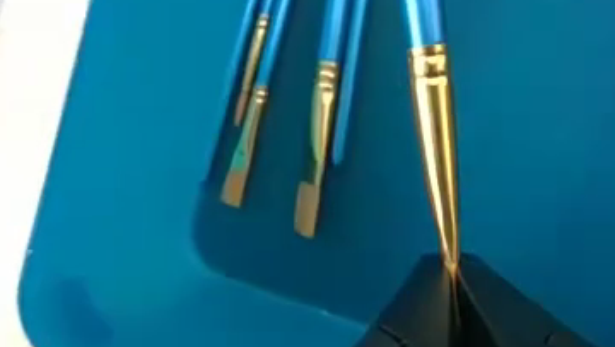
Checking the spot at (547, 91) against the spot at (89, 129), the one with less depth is the spot at (89, 129).
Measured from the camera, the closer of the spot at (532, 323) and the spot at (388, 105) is the spot at (532, 323).
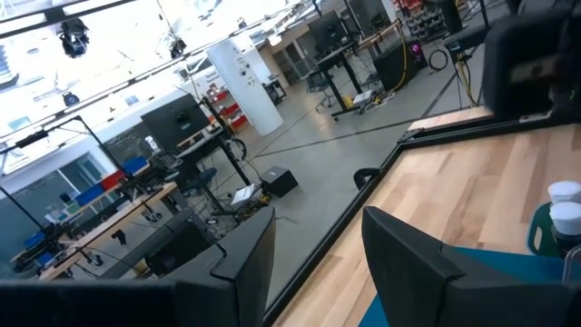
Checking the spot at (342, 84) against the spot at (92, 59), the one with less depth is the spot at (92, 59).
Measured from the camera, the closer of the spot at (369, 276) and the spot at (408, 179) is the spot at (369, 276).
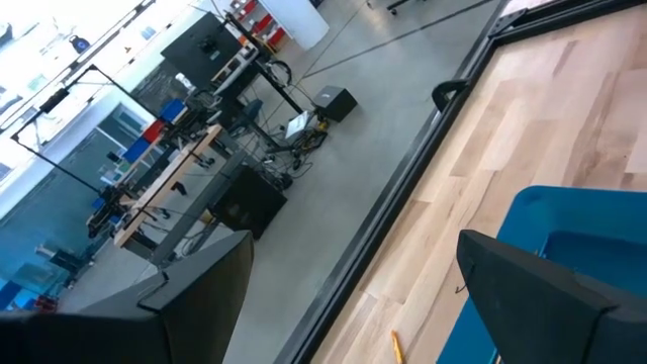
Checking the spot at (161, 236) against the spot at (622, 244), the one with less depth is the spot at (622, 244).
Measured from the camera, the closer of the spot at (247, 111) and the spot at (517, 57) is the spot at (517, 57).
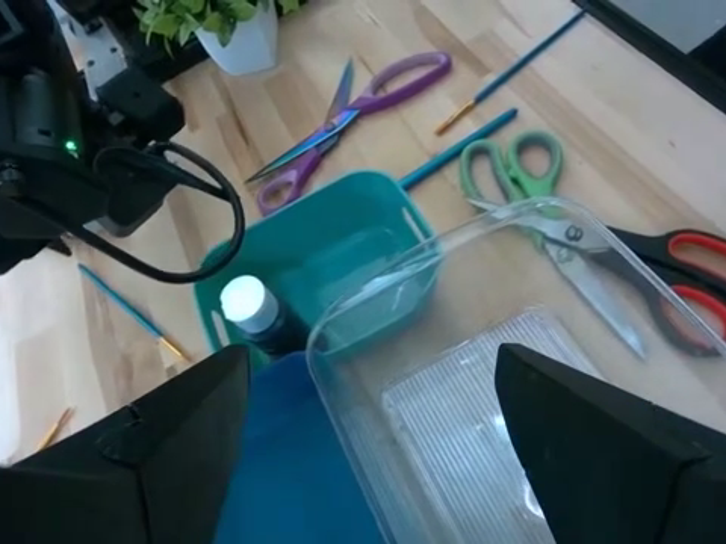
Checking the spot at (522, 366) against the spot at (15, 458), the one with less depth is the spot at (522, 366).
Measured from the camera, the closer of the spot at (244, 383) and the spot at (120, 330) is the spot at (244, 383).
